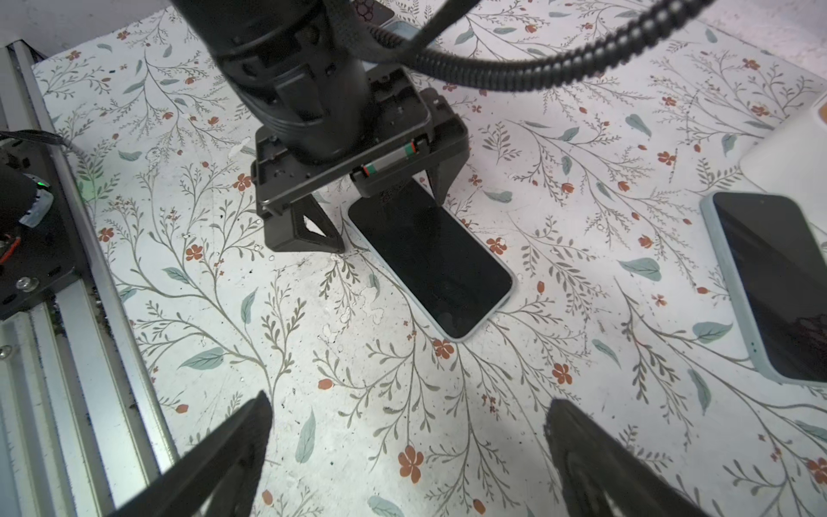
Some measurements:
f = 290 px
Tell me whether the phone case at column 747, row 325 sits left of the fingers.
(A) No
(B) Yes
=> A
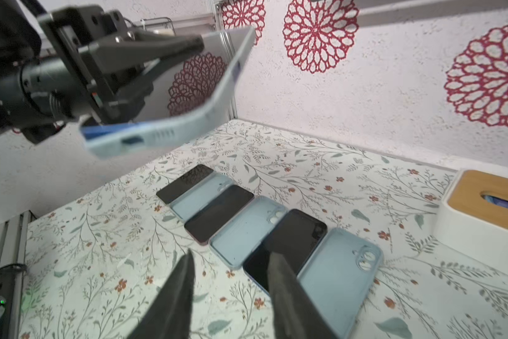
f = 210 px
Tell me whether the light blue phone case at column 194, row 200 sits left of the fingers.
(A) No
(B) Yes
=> B
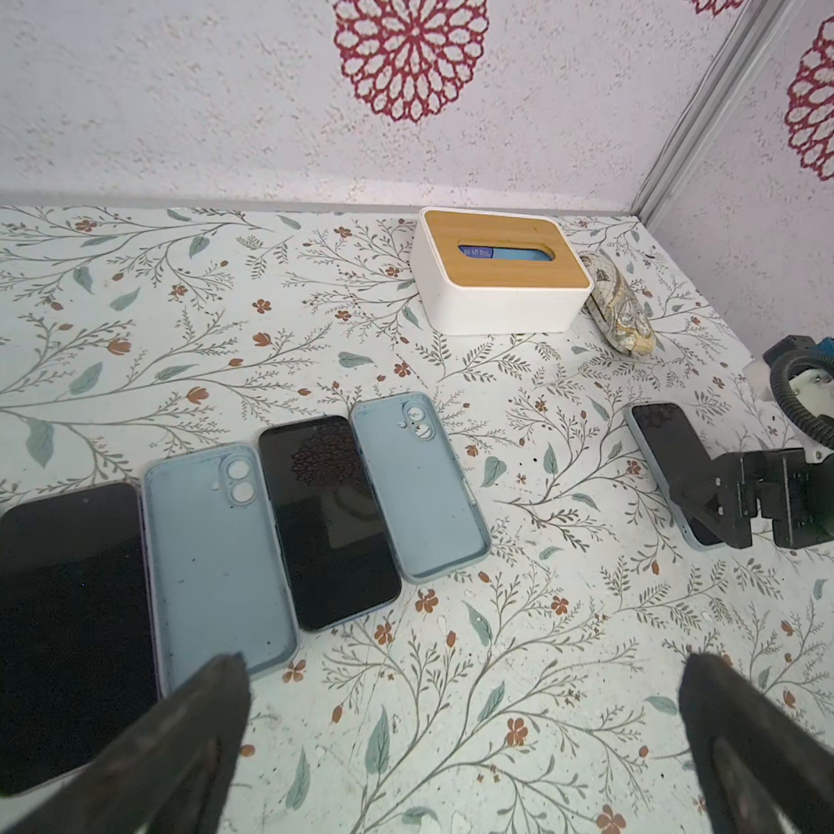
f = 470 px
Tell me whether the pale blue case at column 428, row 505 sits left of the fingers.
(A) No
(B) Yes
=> B
